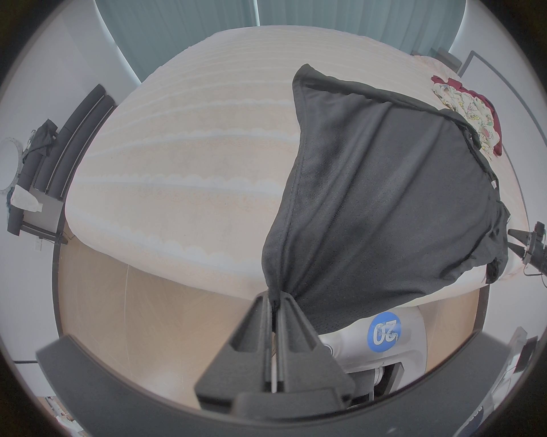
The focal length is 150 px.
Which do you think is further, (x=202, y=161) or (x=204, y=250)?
(x=202, y=161)

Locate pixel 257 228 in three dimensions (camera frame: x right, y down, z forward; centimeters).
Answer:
(-1.4, 1.0, 13.6)

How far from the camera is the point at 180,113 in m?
0.20

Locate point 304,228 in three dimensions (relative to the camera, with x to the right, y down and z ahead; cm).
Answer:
(2.5, 0.8, 11.8)

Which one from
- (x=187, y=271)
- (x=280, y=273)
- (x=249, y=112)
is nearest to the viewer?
(x=280, y=273)

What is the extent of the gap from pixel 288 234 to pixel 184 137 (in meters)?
0.20

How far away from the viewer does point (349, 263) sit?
0.11 m

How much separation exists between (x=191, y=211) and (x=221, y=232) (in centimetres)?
4.4

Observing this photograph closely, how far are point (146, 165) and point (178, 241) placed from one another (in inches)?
5.56

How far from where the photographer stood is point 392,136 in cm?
14.7

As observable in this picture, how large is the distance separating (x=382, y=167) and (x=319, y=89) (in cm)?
17.7

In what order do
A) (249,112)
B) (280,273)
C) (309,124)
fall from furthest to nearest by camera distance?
1. (249,112)
2. (309,124)
3. (280,273)

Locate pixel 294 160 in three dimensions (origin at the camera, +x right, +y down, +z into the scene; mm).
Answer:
(23, -64, 155)

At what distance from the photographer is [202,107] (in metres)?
0.20

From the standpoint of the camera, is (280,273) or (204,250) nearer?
(280,273)

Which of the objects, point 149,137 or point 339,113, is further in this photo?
point 149,137

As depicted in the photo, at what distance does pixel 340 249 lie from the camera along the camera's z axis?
0.384ft

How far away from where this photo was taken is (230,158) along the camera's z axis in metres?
0.16

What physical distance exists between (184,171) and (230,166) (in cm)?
6.1

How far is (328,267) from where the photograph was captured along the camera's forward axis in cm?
11.6

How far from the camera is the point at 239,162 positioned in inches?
6.23

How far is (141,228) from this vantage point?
0.14 metres

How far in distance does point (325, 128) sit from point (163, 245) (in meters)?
0.23
